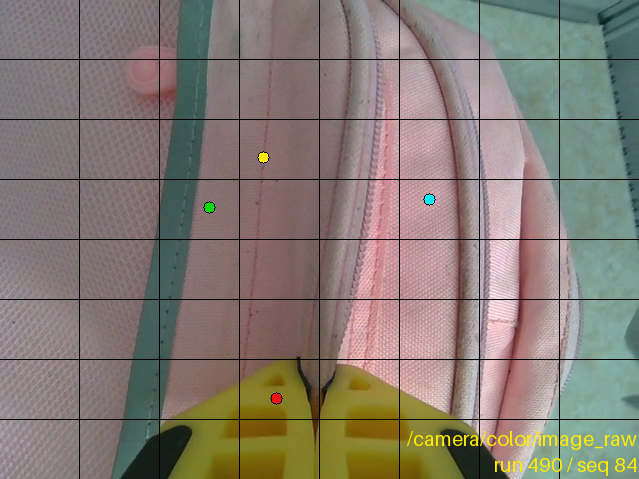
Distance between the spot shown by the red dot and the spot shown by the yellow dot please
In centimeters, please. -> ~7.0 centimetres
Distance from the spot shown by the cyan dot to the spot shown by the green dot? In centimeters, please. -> ~6.7 centimetres
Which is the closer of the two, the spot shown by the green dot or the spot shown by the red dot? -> The spot shown by the red dot
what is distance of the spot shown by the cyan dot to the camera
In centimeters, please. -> ~11.8 centimetres
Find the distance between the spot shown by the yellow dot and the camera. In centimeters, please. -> ~11.7 centimetres
